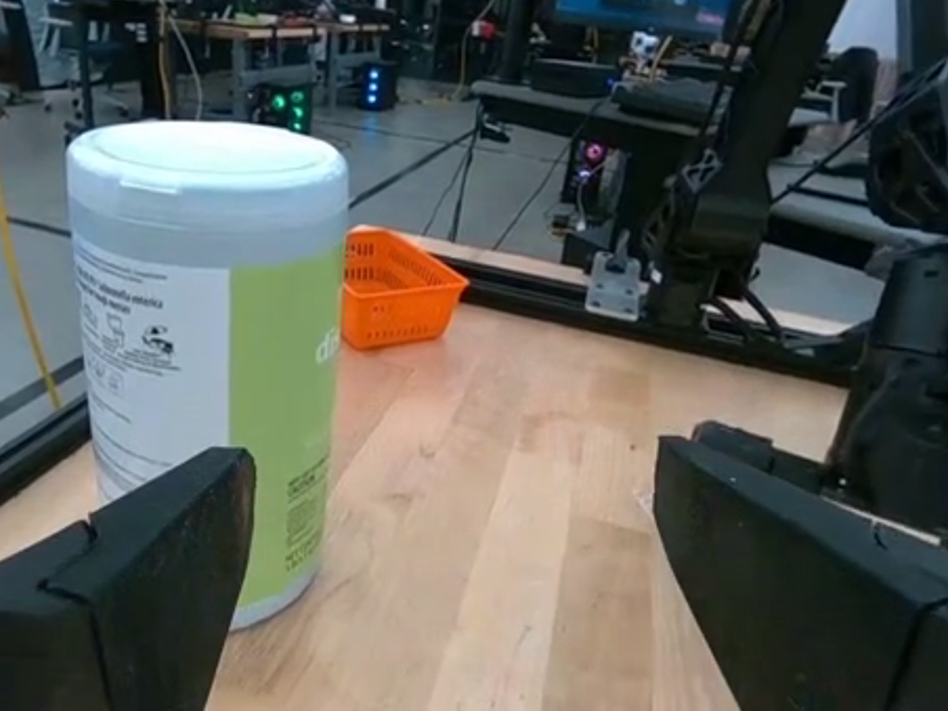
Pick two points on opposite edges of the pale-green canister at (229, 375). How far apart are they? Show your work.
Physical span: about 10.0 cm
Edge pixels: (84, 375), (334, 375)
Apparent span = 334 - 84 = 250 px
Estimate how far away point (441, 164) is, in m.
4.51
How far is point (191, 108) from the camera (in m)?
4.35
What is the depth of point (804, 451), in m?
0.51
